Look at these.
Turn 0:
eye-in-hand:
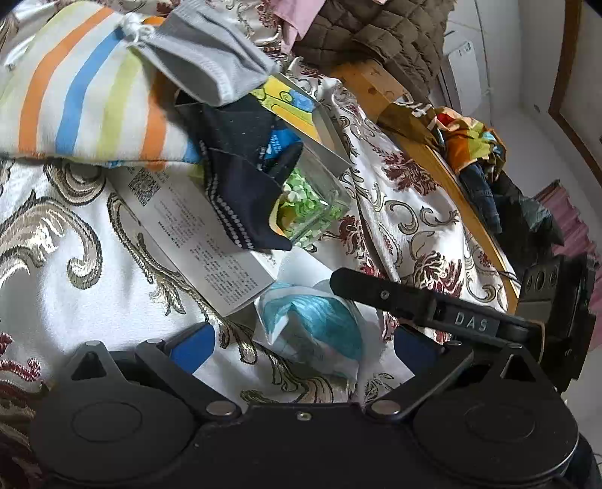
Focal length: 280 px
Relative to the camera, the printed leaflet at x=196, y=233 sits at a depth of one hundred forty-eight millimetres.
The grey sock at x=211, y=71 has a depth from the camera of one hundred sixteen millimetres.
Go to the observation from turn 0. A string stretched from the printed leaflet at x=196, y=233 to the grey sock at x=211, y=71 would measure eighty-nine millimetres.
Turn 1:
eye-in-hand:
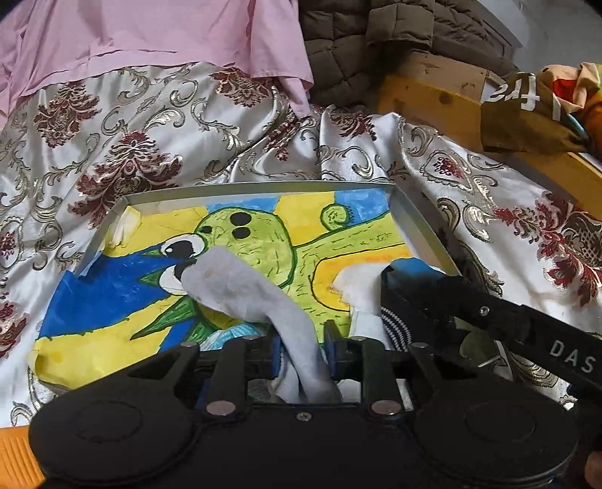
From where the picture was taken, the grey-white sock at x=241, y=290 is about one hundred fifty-one millimetres away.
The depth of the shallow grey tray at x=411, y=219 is three hundred twelve millimetres.
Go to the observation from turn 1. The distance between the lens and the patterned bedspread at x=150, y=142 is three hundred forty-seven millimetres.
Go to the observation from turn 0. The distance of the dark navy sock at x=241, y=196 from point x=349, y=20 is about nine hundred fifty millimetres.
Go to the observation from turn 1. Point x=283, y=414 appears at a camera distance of fifty-nine millimetres.
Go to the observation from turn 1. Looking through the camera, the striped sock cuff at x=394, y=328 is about one hundred ninety-nine millimetres away.
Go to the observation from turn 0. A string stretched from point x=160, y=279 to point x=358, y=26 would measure nine hundred seventy-three millimetres.
